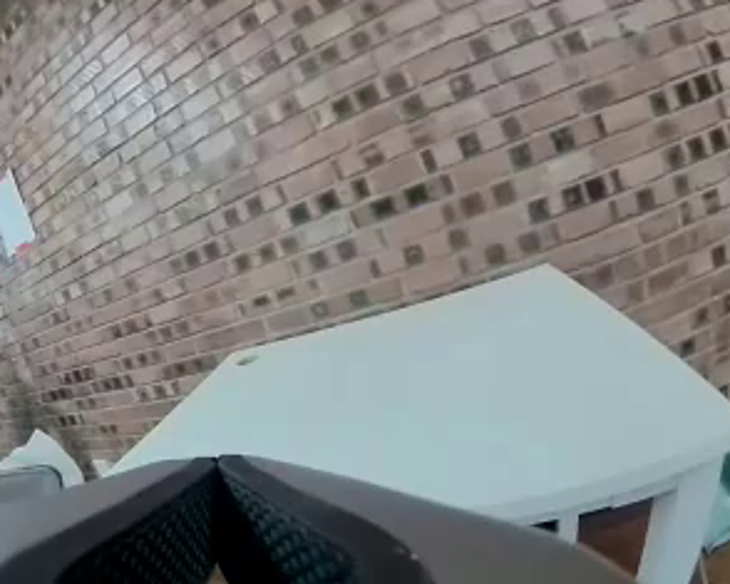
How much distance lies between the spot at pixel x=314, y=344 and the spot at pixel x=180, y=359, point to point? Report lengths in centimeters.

approximately 46.4 cm

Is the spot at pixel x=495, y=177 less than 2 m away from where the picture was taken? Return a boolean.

true

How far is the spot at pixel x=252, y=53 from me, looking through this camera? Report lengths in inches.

approximately 30.5 in

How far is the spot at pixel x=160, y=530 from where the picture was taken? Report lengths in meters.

approximately 0.069 m

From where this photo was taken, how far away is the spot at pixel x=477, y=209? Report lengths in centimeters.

approximately 83.8 cm

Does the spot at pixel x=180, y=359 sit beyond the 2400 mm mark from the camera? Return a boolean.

false

